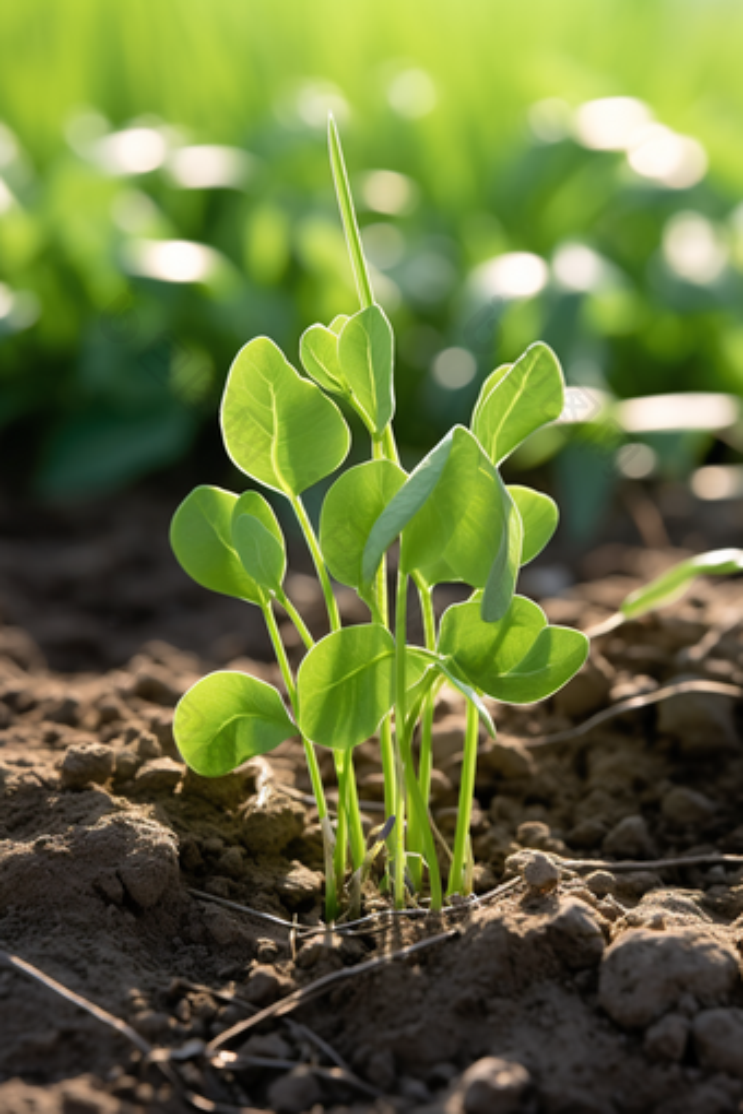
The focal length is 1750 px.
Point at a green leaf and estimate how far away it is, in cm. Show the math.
Location: (348, 217)
Opposite edges: (328, 119), (366, 306)
Apparent span = √((366 - 328)² + (306 - 119)²) = 191 px
Actual span ≈ 3.3 cm
Distance = focal length · actual span / apparent span = 1750 · 3.3 / 191 = 30.2 cm
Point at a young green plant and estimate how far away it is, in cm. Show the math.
Location: (355, 553)
Opposite edges: (335, 127), (401, 907)
Apparent span = √((401 - 335)² + (907 - 127)²) = 783 px
Actual span ≈ 14.1 cm
Distance = focal length · actual span / apparent span = 1750 · 14.1 / 783 = 31.5 cm
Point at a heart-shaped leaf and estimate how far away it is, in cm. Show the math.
Location: (446, 516)
Opposite edges: (368, 582), (484, 453)
Apparent span = √((484 - 368)² + (582 - 453)²) = 173 px
Actual span ≈ 3.0 cm
Distance = focal length · actual span / apparent span = 1750 · 3.0 / 173 = 30.3 cm
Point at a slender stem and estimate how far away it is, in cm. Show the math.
Location: (398, 737)
Opposite edges: (398, 571), (398, 907)
Apparent span = 907 - 571 = 336 px
Actual span ≈ 5.9 cm
Distance = focal length · actual span / apparent span = 1750 · 5.9 / 336 = 30.7 cm
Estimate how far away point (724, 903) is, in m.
0.345
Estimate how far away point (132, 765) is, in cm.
37.1
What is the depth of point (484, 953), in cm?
30.7
